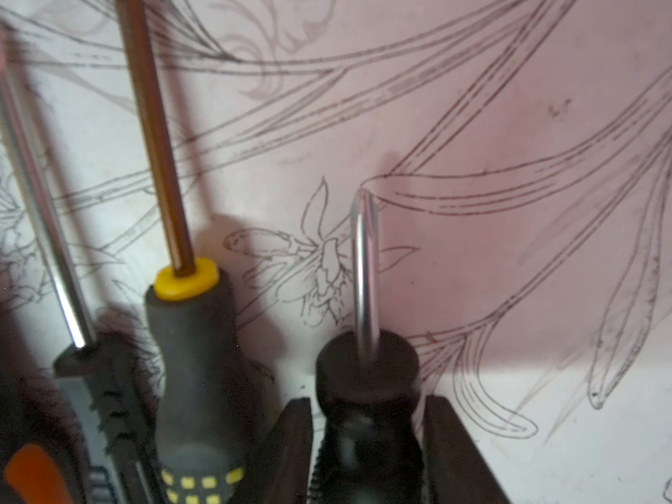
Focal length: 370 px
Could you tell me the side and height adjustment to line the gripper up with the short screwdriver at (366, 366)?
left by 0.001 metres, up by 0.018 metres

